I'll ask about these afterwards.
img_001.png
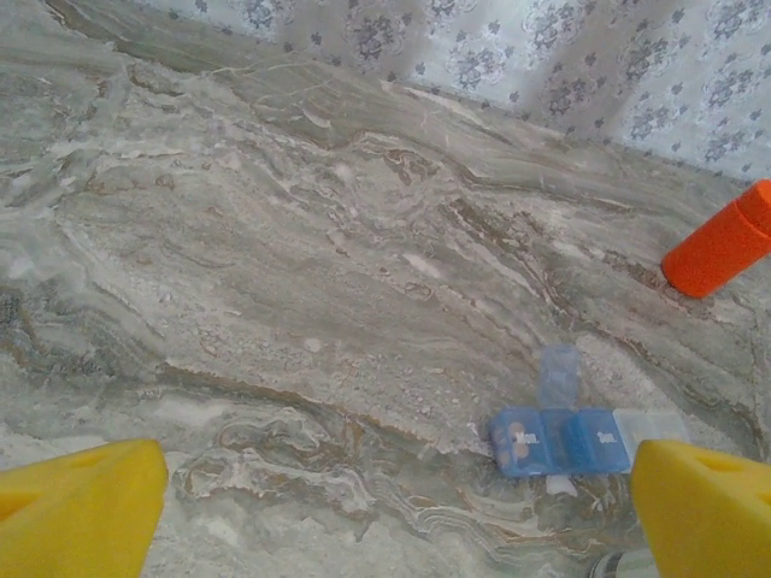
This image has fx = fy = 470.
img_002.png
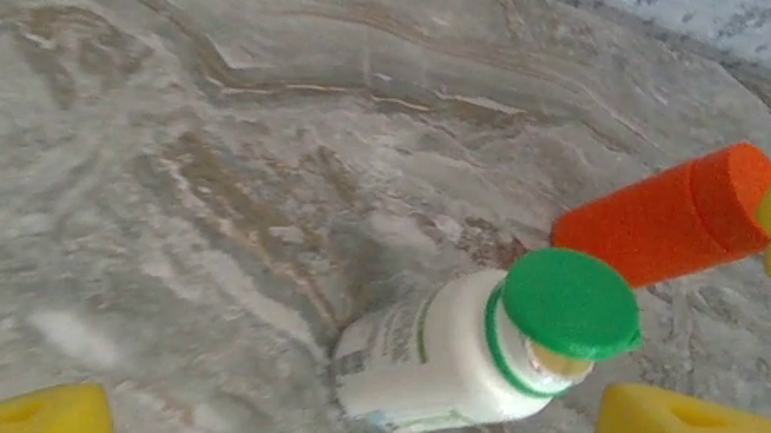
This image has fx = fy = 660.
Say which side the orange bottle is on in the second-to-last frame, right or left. Right
